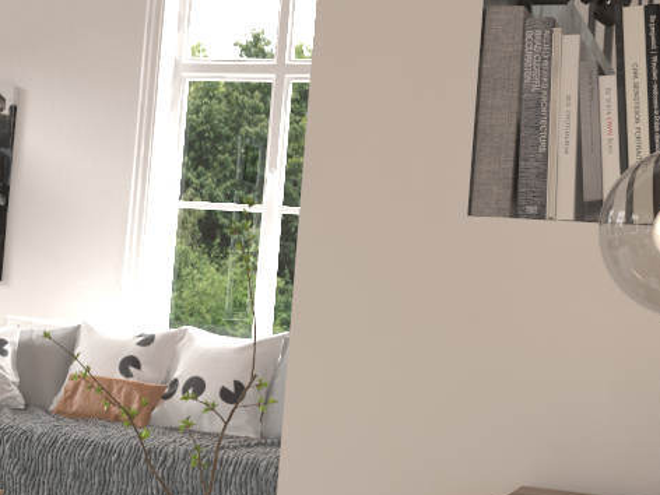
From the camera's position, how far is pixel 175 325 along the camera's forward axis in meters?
5.64

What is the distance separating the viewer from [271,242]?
216 inches

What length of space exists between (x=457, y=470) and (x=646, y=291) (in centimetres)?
42

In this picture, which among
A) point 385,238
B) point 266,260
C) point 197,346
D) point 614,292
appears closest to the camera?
point 614,292

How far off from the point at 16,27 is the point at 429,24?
4518mm

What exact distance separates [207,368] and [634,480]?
10.3ft

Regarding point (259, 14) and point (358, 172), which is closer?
point (358, 172)

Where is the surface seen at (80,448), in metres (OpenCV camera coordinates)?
(-0.85, 0.68, 4.21)

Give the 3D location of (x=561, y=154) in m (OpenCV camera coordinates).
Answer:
(0.29, -0.12, 1.56)

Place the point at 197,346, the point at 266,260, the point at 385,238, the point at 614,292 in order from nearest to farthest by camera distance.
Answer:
the point at 614,292 < the point at 385,238 < the point at 197,346 < the point at 266,260

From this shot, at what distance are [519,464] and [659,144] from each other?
43cm

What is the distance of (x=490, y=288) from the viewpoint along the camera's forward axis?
157cm

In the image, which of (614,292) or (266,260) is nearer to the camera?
(614,292)

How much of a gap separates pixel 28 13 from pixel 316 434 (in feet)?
14.9

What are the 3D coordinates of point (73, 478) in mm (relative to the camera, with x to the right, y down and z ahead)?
(-870, 784, 4191)

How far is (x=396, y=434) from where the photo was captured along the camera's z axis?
1.60 m

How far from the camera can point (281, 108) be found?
5.49 m

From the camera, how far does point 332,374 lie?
64.4 inches

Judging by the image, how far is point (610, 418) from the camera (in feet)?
4.96

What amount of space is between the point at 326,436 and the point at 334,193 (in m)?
0.32

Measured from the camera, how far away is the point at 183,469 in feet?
13.3

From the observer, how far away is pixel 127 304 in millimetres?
5499

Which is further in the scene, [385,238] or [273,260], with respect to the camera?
[273,260]
